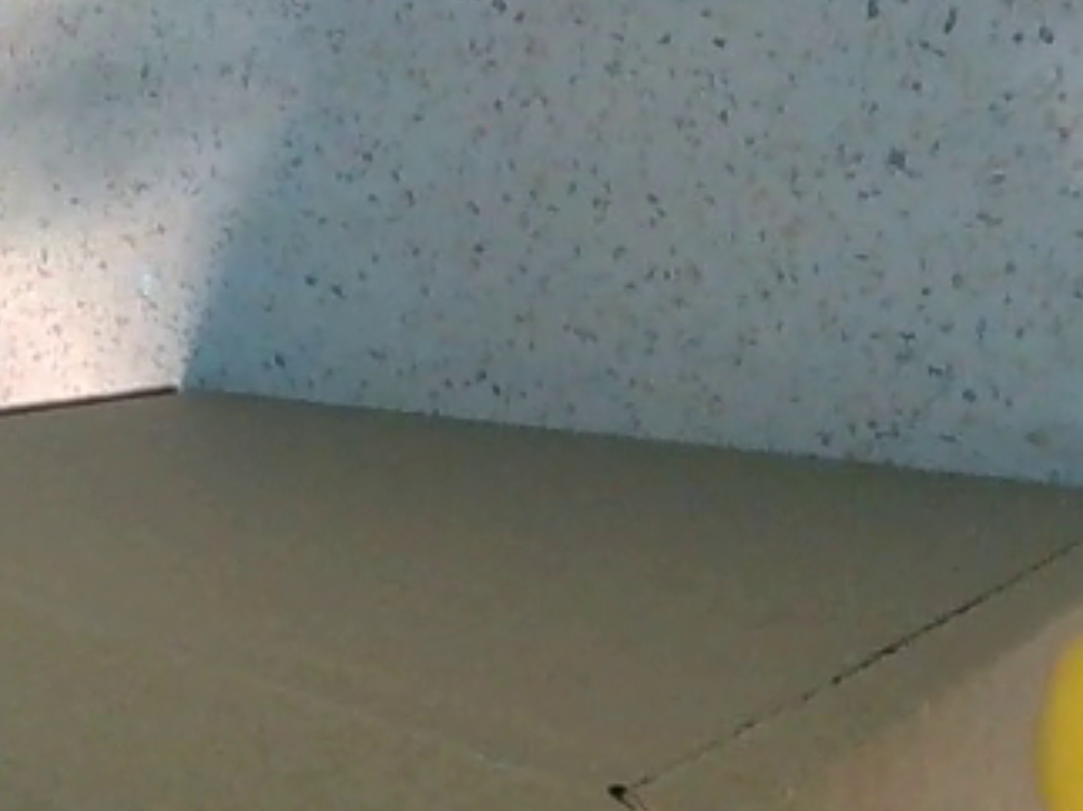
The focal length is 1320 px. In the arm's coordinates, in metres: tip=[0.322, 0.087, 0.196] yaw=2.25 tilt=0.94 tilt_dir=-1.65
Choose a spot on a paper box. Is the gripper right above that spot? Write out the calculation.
Paper box: pixel (296, 645)
Going straight down, the gripper lands at: (1040, 541)
Gap right in the image: about -0.054 m
Gap up in the image: about -0.008 m
Image right, in the arm's axes = (cos(yaw), sin(yaw)) = (cos(2.25), sin(2.25)) = (-0.628, 0.778)
Image up, in the arm's axes = (-sin(yaw), cos(yaw)) = (-0.778, -0.628)
Move = gap right * image right + gap up * image up = -0.054 * (-0.628, 0.778) + (-0.008) * (-0.778, -0.628) = (0.040, -0.037) m
Goal = tip + move = (0.322, 0.087) + (0.040, -0.037) = (0.362, 0.050) m
Length of the move = sqrt(0.040^2 + (-0.037)^2) = 0.054 m
Lined up (within 0.02 m)? 0.054 >= 0.02, so no
